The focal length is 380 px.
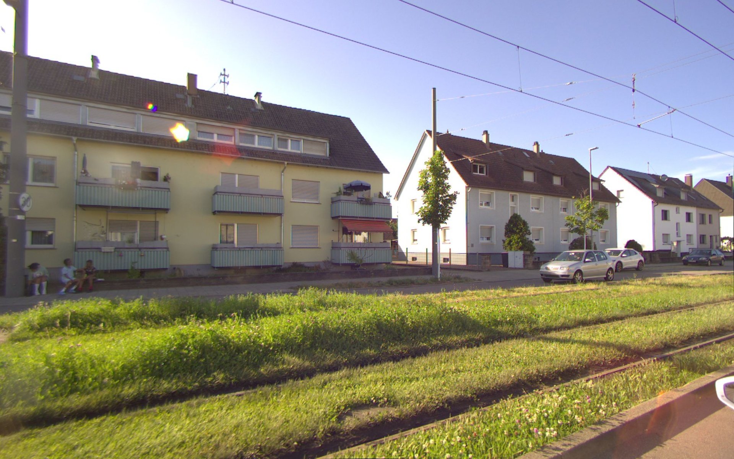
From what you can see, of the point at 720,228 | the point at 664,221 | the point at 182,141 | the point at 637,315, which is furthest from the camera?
the point at 720,228

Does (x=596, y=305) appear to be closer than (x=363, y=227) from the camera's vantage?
Yes

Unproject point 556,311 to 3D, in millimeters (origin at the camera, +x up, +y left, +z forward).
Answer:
(-1484, -3615, 7304)

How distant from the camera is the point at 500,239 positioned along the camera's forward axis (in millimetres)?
29508

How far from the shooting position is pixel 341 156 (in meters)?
25.3

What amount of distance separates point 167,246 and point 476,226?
2249 cm

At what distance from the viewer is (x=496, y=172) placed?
1325 inches

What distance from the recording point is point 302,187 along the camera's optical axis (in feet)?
77.9

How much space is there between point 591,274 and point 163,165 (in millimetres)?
21498

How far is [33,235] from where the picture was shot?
56.8 feet

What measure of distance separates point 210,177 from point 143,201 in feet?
12.3

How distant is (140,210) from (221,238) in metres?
4.14

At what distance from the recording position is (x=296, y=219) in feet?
76.7

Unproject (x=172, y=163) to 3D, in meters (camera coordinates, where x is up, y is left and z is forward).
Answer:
(3.49, 10.41, 19.90)

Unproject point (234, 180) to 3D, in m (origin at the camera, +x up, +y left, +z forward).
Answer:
(2.83, 7.74, 21.57)

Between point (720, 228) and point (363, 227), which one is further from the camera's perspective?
point (720, 228)

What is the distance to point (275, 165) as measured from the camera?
22765 millimetres

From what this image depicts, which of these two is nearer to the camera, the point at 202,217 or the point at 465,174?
the point at 202,217

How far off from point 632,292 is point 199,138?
20.7m

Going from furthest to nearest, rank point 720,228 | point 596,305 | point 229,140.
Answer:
point 720,228, point 229,140, point 596,305

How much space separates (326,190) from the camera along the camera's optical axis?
80.1 ft

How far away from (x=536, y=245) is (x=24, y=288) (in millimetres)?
34931

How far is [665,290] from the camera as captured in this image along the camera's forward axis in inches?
433
